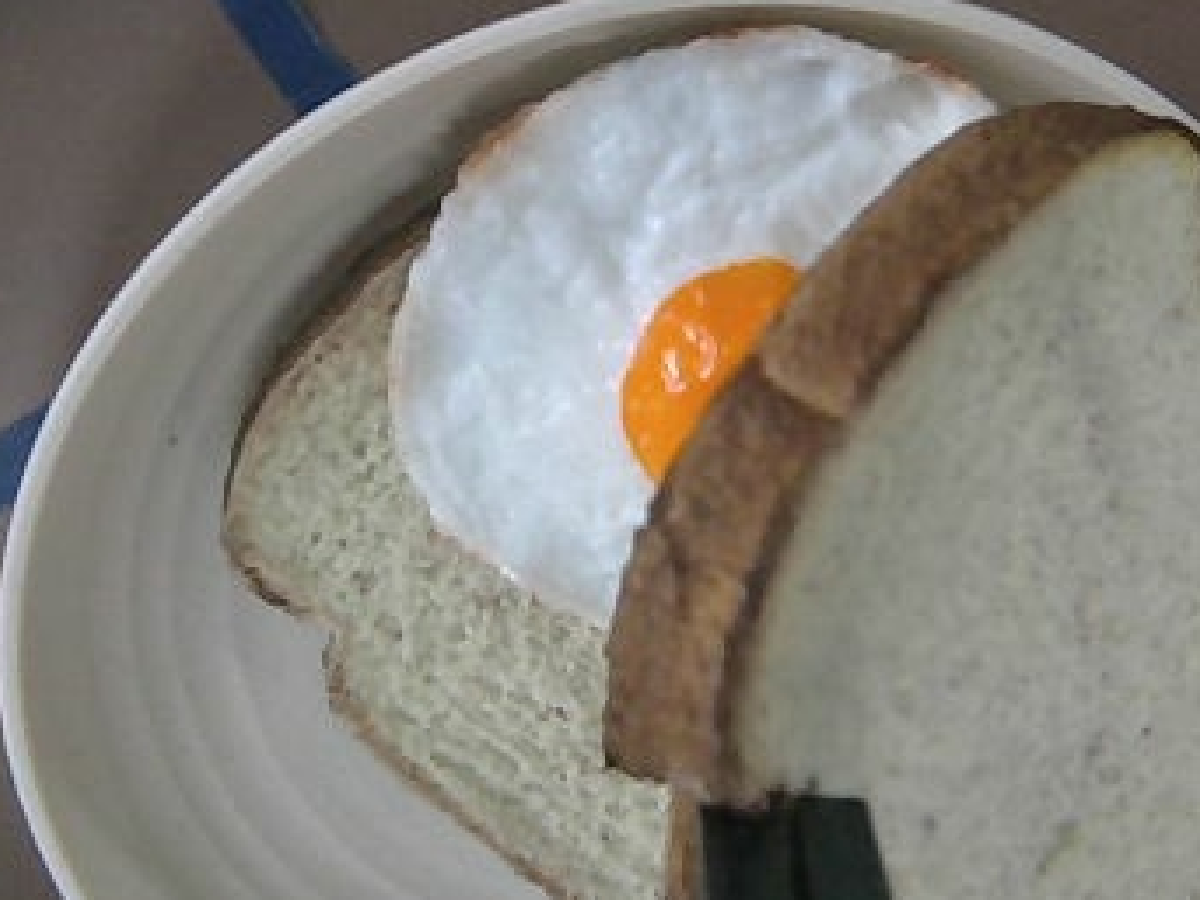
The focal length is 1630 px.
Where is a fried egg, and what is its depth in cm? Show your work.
Position in the image: (655, 309)
Opposite edges: (435, 524), (808, 29)
Size in pixels = sqrt((808 - 435)**2 + (524 - 29)**2) = 620 px
Actual size ~ 8.2 cm
Depth = focal length * actual size / size in pixels = 1630 * 8.2 / 620 = 21.6 cm
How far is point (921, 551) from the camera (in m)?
0.155
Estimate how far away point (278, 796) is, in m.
0.249
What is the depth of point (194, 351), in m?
0.212
